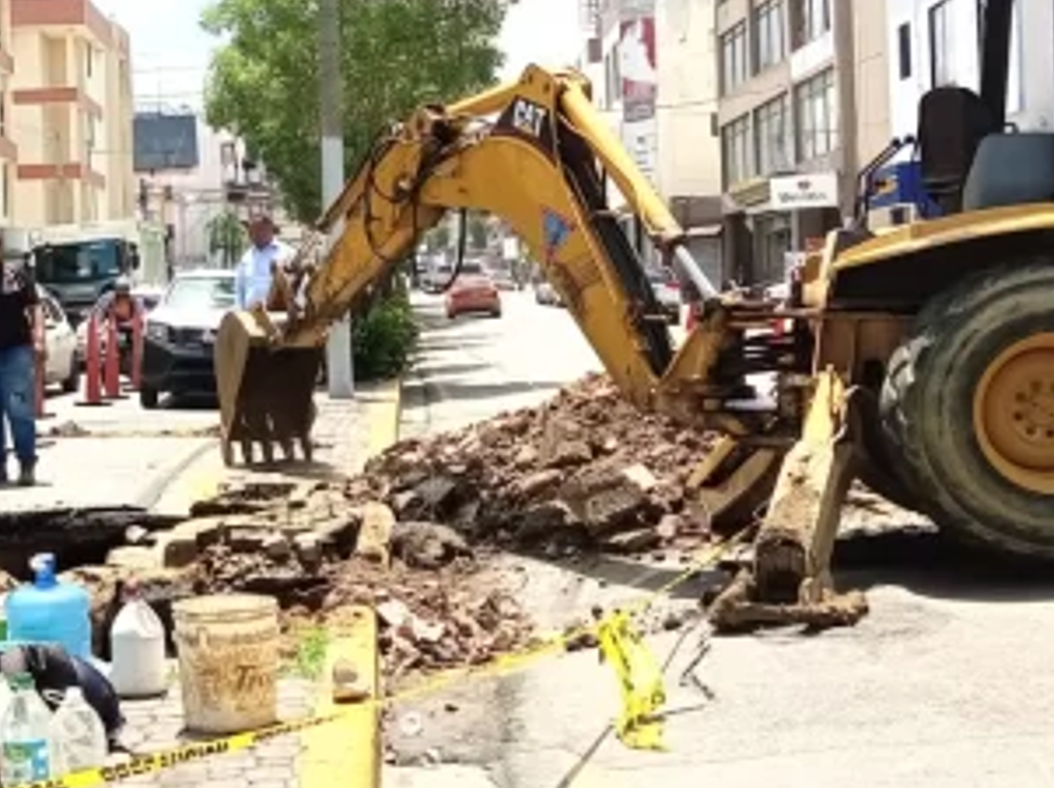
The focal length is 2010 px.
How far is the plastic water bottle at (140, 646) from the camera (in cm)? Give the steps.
Endpoints: (140, 594), (140, 699)
Physical size ≈ 35.3 cm
Size in pixels = 699 - 594 = 105 px
Depth = focal length × physical size / size in pixels = 2010 × 35.3 / 105 = 675.7 cm
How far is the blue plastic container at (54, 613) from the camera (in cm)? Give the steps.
Endpoints: (35, 555), (92, 659)
Physical size ≈ 38.2 cm
Size in pixels = √((92 - 35)² + (659 - 555)²) = 119 px
Depth = focal length × physical size / size in pixels = 2010 × 38.2 / 119 = 645.2 cm
